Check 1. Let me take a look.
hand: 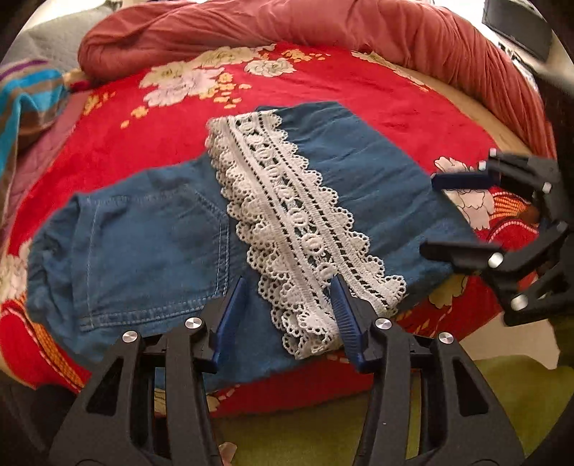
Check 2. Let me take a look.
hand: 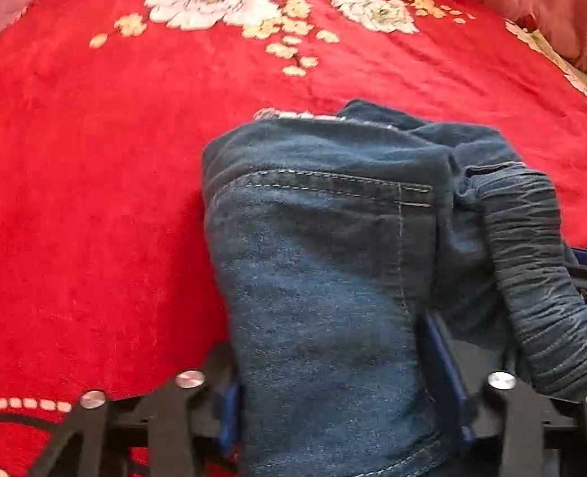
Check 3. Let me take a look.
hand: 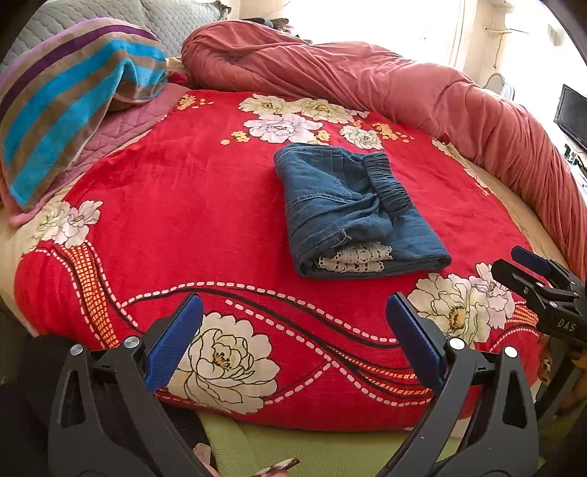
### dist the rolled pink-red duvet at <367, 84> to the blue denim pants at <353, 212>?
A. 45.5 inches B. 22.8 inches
B

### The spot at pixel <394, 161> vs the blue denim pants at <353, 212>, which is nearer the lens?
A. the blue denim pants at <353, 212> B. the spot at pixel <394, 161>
A

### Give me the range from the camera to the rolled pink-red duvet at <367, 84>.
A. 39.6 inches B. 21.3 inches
B

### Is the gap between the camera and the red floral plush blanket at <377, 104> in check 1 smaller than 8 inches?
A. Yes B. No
B

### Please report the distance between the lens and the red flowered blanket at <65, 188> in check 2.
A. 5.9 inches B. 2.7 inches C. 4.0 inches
A

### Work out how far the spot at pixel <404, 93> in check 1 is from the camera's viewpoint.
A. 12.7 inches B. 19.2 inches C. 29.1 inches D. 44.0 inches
A

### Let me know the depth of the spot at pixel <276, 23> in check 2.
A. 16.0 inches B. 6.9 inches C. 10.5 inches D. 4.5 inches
C

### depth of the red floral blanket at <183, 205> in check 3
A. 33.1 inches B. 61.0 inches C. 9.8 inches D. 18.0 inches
C

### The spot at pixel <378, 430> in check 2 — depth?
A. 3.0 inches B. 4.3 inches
A

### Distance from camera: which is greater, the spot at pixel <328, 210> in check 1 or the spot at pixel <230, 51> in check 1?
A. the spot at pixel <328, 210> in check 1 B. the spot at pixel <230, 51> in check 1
B

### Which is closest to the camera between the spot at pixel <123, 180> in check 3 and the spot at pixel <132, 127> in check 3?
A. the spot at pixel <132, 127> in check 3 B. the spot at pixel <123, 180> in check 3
B

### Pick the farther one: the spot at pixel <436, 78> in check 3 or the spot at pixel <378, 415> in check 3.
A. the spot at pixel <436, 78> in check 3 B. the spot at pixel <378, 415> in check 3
A

